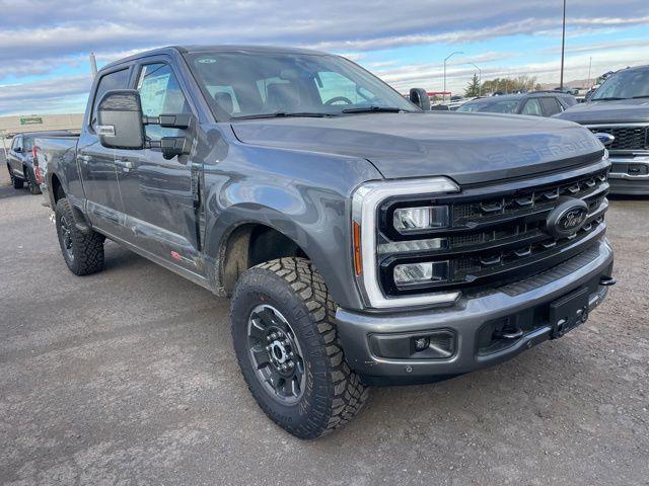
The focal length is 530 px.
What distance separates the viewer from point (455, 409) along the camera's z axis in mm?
2846

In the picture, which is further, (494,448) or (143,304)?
(143,304)

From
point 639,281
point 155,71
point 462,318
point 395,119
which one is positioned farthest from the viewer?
point 639,281

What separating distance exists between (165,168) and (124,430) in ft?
5.08

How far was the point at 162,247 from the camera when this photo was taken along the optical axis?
3.65m

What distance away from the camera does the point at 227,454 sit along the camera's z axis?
2.58 meters

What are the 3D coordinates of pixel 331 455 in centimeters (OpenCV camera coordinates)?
(3, 102, 255)

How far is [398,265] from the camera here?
2094 mm

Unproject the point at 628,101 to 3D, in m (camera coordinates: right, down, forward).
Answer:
(4.48, -2.09, 7.86)

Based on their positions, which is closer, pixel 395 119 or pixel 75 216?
pixel 395 119

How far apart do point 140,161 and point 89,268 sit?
2.43m

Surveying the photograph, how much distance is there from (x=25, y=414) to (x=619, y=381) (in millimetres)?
3357

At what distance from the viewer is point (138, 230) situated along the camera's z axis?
393cm

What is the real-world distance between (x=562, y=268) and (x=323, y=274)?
1.17 m

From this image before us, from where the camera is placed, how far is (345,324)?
219 cm

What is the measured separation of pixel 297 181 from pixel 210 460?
1.39 metres

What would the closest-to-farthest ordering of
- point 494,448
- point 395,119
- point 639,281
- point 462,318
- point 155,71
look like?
point 462,318 → point 494,448 → point 395,119 → point 155,71 → point 639,281

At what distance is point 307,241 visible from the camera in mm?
2293

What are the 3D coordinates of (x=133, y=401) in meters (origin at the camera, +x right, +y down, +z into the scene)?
(-1.11, 0.93, 3.11)

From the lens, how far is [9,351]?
3896 millimetres

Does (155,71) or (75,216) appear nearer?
(155,71)

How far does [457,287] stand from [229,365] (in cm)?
186

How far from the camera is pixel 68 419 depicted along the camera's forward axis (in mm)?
2947
